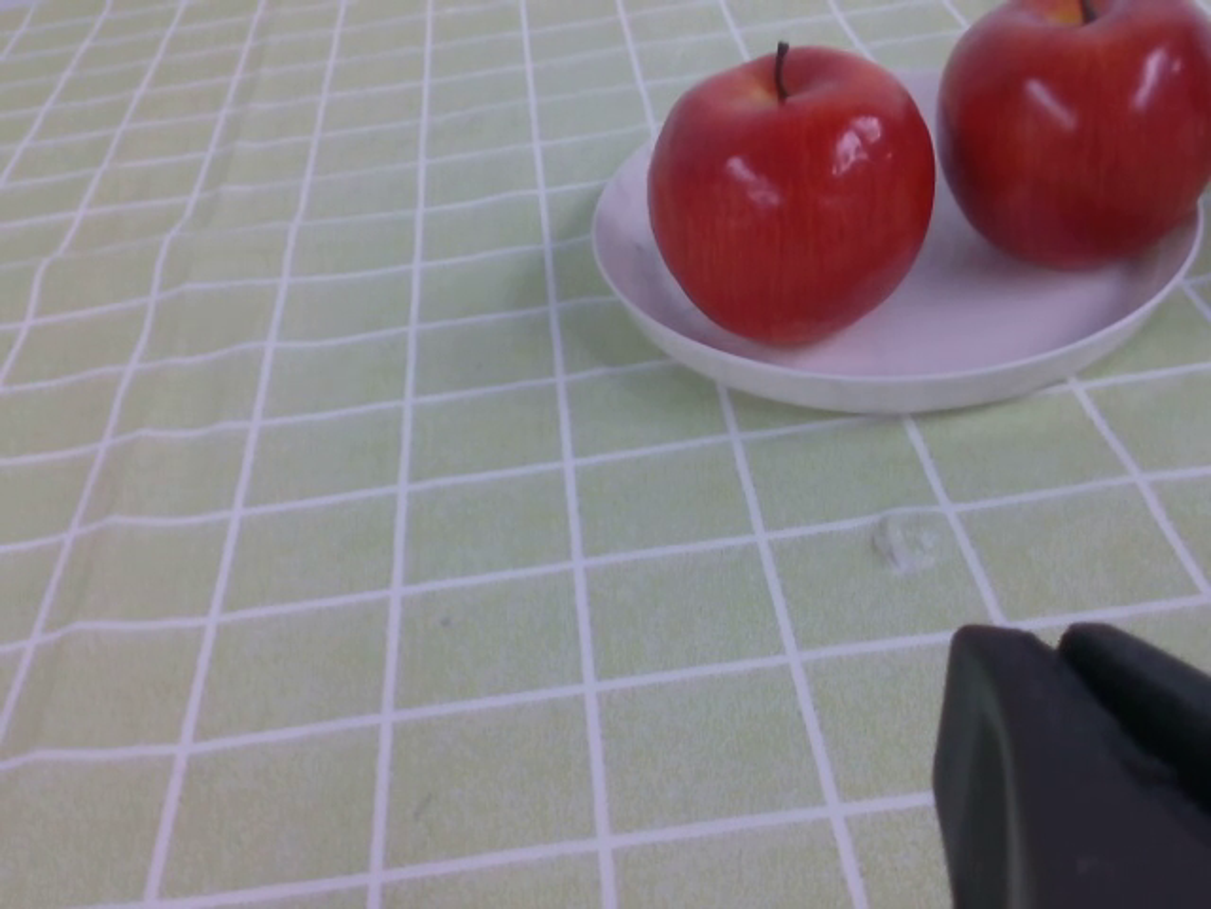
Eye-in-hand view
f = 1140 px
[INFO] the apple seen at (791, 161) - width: 8.0 cm.
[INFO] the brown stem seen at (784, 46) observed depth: 32.3 cm.
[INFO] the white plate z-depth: 34.6 cm.
